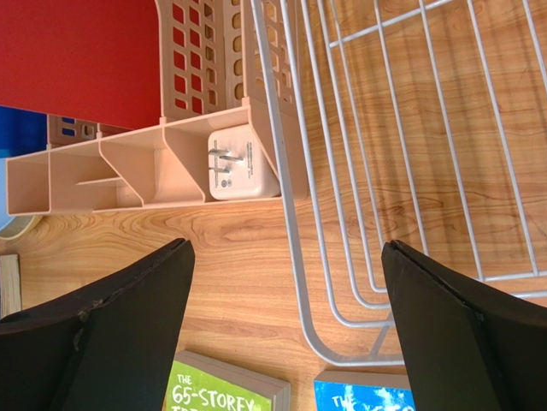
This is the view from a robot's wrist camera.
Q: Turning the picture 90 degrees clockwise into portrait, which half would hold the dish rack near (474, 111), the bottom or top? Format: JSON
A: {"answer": "bottom"}
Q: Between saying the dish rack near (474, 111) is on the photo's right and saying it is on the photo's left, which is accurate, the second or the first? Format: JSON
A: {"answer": "the first"}
